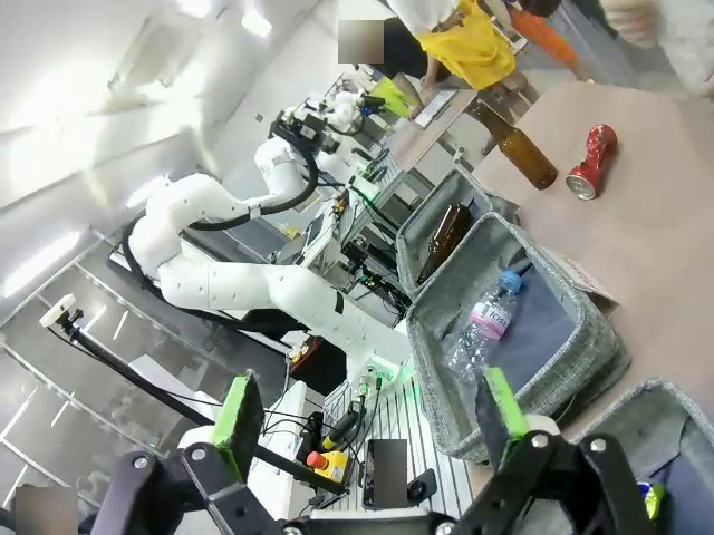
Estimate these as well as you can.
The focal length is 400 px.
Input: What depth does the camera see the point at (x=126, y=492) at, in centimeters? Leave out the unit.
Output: 7.6
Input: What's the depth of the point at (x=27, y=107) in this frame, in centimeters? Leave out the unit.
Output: 148.6
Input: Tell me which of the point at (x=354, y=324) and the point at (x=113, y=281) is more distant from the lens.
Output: point at (x=113, y=281)
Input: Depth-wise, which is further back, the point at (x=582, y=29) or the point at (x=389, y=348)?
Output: point at (x=582, y=29)
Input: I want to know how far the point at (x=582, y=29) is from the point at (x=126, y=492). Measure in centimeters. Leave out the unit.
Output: 299.7
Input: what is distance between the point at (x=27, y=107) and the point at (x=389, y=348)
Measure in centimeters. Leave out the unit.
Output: 216.6
